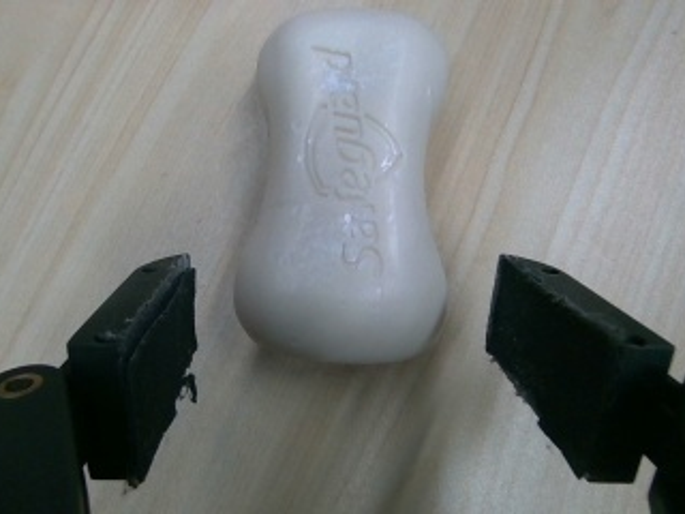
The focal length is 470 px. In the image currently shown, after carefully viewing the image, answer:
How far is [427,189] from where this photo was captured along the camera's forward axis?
0.459 ft

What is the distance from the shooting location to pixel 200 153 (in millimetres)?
142

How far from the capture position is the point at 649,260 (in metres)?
0.135

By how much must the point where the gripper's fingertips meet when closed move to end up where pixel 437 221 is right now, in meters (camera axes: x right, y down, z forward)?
(0.028, -0.018, 0.024)

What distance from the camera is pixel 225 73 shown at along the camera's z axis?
148 mm

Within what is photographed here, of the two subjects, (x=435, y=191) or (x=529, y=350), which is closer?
(x=529, y=350)

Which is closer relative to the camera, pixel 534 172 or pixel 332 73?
pixel 332 73

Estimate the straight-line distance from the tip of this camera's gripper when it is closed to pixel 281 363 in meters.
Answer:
0.032

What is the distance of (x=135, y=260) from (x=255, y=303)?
52 mm

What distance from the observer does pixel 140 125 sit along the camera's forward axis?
0.144 m

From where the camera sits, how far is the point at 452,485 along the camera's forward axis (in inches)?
4.88

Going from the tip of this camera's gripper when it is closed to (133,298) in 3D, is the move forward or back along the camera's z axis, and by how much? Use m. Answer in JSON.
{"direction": "back", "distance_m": 0.039}

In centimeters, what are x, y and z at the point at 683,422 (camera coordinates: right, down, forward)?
(4.4, 2.2, 6.4)

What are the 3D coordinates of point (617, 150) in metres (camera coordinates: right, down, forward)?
(0.079, -0.031, 0.142)

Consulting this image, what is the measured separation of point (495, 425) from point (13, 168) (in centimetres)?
16.5

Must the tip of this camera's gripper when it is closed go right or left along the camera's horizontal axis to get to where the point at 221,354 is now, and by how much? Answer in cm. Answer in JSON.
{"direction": "left", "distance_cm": 3.4}

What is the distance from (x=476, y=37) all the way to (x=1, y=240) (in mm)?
163

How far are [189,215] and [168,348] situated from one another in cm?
6.8

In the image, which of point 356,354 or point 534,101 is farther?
point 534,101

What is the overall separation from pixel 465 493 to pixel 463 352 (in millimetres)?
36

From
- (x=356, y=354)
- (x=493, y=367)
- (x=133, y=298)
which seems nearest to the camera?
(x=133, y=298)

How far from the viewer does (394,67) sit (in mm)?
114

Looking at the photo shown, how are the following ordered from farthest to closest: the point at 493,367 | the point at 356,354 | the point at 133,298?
the point at 493,367, the point at 356,354, the point at 133,298

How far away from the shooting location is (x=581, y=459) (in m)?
0.075

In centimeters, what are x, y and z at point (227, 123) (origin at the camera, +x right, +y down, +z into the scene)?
(-3.6, -4.2, 14.4)

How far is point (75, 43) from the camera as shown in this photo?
150 mm

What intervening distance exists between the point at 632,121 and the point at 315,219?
0.339ft
